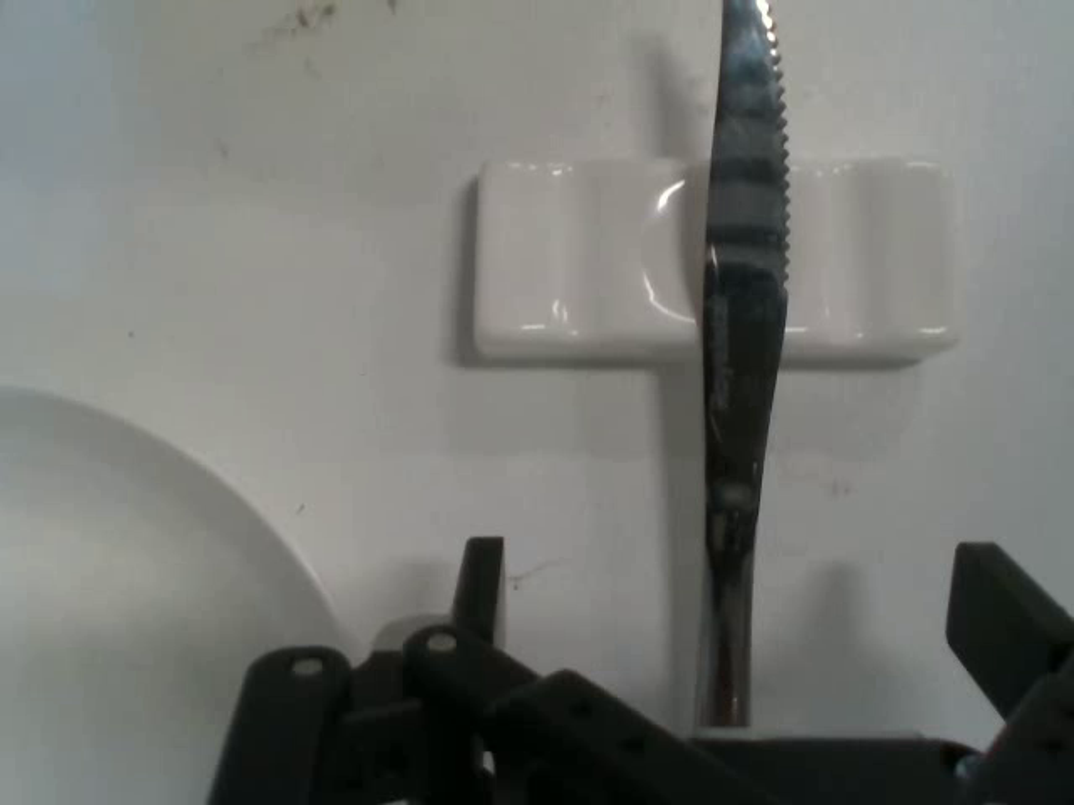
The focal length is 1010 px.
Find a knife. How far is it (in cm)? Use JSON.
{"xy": [739, 386], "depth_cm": 22.5}
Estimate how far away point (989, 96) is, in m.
0.240
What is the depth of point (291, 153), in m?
0.236
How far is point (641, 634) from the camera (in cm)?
23.3
